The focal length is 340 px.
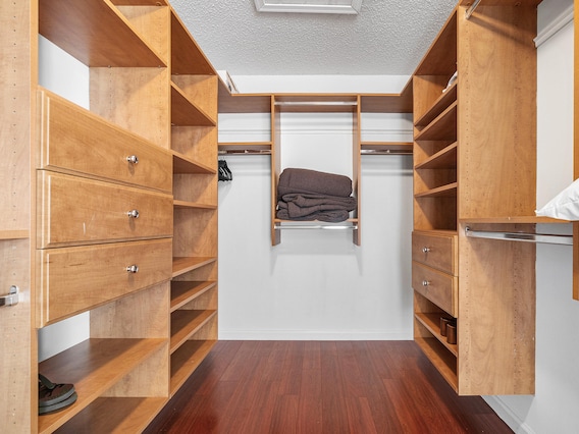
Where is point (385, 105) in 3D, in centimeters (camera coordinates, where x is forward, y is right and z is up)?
(251, 72, 83)

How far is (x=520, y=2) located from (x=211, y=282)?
7.18 feet

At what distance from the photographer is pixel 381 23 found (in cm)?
201

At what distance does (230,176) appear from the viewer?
8.72ft

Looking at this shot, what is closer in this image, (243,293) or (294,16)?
(294,16)

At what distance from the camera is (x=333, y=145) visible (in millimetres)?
2655

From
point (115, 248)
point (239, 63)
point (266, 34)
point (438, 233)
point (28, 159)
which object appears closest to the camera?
point (28, 159)

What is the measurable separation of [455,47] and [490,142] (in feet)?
2.16

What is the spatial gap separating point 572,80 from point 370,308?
1.91m

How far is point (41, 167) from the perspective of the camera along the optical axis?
2.66 ft

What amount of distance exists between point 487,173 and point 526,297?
0.56 metres

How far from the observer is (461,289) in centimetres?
145

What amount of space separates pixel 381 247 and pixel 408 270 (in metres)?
0.28

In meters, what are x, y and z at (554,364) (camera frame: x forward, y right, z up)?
(1.30, 1.04, -0.58)

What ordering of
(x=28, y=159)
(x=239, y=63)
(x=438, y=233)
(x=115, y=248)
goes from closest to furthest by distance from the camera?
1. (x=28, y=159)
2. (x=115, y=248)
3. (x=438, y=233)
4. (x=239, y=63)

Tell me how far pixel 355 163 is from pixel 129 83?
5.22ft

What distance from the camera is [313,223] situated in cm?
254

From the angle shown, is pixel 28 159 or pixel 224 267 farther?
pixel 224 267

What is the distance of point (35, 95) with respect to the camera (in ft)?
2.65

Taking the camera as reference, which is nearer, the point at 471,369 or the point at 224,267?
the point at 471,369

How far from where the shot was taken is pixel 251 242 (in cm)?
270

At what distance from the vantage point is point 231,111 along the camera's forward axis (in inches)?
105

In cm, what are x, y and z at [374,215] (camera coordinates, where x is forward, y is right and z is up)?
(265, 67, 1)
